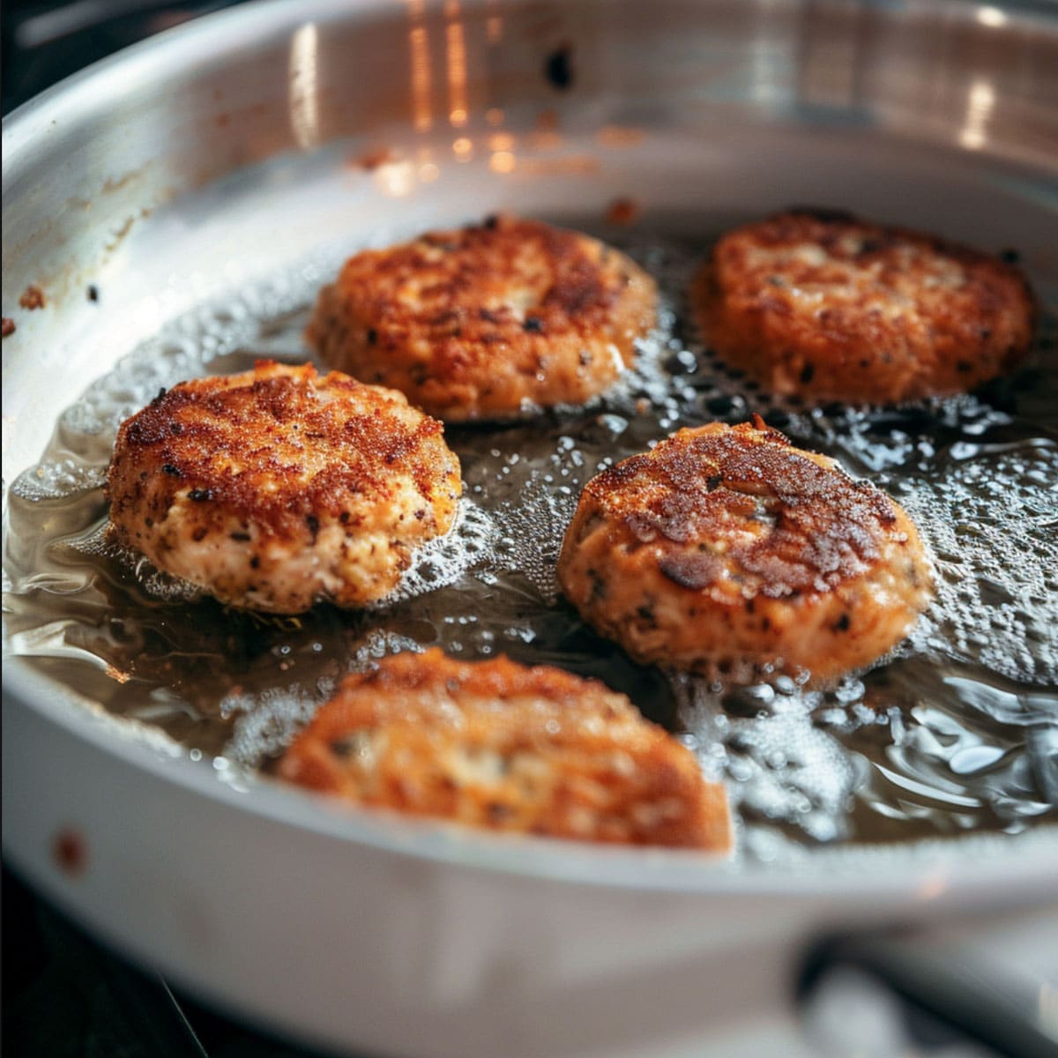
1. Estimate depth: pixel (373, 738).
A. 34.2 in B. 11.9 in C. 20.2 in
B. 11.9 in
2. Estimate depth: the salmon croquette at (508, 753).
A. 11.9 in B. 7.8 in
A. 11.9 in
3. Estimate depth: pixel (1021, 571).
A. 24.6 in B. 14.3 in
B. 14.3 in
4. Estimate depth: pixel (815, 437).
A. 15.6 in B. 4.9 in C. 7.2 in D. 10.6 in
A. 15.6 in
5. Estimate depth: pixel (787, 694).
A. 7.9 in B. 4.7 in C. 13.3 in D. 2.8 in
C. 13.3 in
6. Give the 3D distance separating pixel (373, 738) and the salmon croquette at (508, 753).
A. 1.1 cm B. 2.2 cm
B. 2.2 cm
